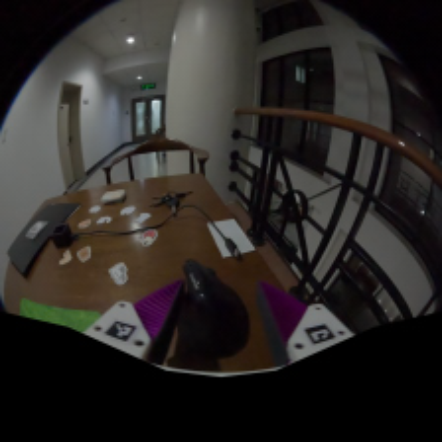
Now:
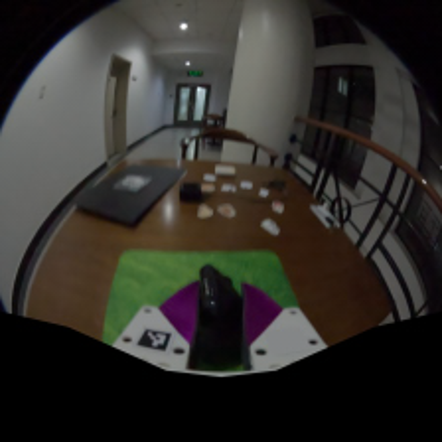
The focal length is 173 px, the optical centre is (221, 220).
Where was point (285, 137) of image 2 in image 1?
[226, 135]
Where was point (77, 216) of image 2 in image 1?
[9, 265]
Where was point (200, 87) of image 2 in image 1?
[154, 99]
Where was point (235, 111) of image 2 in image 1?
[171, 118]
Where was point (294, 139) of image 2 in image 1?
[239, 134]
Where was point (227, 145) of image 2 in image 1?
[169, 155]
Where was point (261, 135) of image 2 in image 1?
[199, 138]
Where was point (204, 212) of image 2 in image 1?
[66, 257]
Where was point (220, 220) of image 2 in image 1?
[75, 265]
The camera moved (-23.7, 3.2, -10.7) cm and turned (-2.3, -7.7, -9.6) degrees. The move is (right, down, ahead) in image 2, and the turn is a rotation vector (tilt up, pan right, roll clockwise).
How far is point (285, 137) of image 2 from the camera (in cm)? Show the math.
Same point in image 1: (226, 135)
Lens distortion: too large to triangulate
Depth ≈ 132.0 cm
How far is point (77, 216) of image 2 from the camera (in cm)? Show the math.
Same point in image 1: (9, 265)
Lens distortion: too large to triangulate
Depth ≈ 29.4 cm
